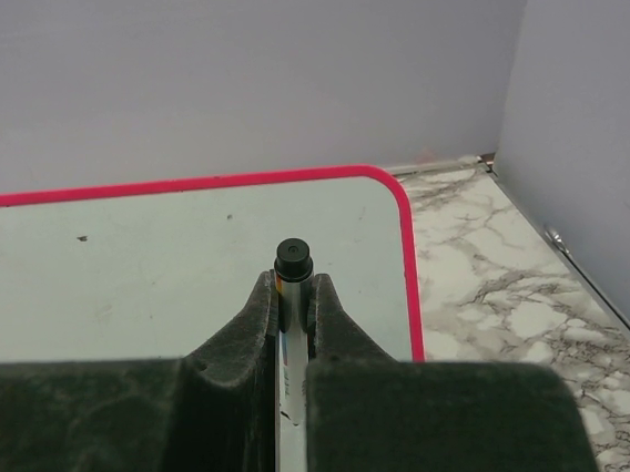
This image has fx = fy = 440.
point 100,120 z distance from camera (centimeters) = 55
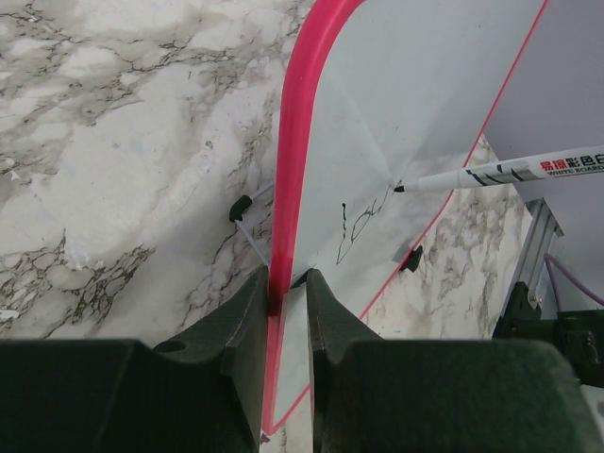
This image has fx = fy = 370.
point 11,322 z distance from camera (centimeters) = 21
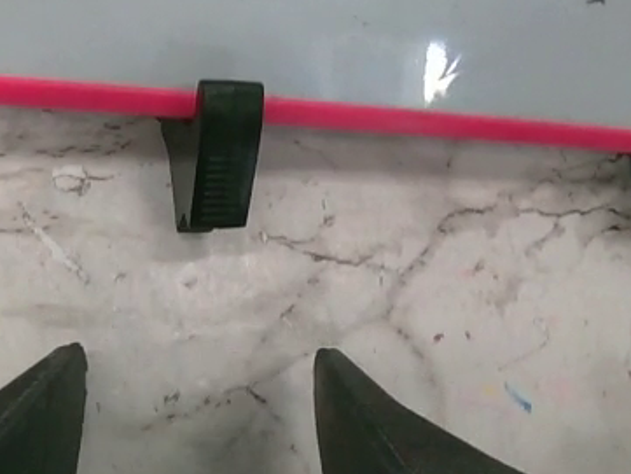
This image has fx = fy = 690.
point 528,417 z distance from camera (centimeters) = 19
